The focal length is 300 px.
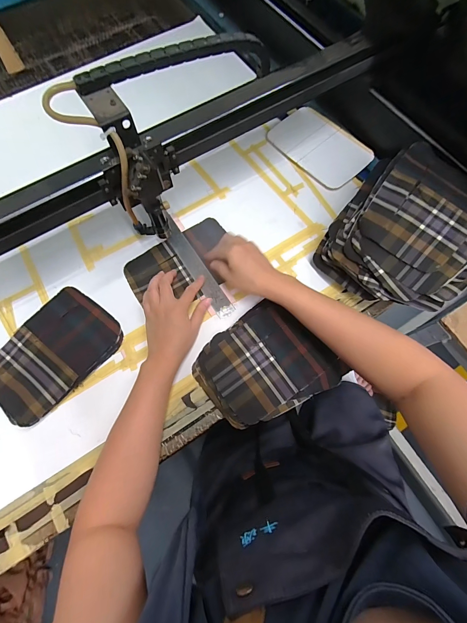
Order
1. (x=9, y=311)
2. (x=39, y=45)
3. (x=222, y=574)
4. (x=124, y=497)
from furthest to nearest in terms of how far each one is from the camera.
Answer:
(x=39, y=45) → (x=9, y=311) → (x=124, y=497) → (x=222, y=574)

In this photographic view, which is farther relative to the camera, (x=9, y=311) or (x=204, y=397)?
(x=9, y=311)

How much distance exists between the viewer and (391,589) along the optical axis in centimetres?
20.0

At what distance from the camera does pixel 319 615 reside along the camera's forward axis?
0.670 ft

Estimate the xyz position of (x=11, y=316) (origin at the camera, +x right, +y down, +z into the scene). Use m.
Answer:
(-0.376, 0.009, 0.502)

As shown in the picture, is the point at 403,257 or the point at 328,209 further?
the point at 328,209

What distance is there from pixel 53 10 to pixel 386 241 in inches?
39.69

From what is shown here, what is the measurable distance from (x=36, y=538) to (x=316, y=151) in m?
0.791

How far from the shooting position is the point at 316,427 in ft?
1.858

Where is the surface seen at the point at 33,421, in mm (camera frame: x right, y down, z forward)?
(-296, 164, 440)

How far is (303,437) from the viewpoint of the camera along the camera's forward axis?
57.1 centimetres

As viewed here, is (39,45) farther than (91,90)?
Yes

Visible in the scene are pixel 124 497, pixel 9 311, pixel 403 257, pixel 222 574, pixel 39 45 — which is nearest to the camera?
pixel 222 574

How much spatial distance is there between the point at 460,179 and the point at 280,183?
0.294 m

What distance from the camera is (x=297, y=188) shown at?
58.2 cm

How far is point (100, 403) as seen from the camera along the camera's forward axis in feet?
1.475

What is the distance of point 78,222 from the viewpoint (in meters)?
0.560

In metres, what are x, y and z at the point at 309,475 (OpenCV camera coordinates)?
(0.123, 0.264, 0.480)

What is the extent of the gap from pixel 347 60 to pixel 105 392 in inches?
25.84

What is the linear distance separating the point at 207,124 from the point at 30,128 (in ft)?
1.629

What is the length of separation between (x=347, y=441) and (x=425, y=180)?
441 mm

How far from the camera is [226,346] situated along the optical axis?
1.557 ft

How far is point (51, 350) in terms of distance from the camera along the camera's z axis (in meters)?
0.466
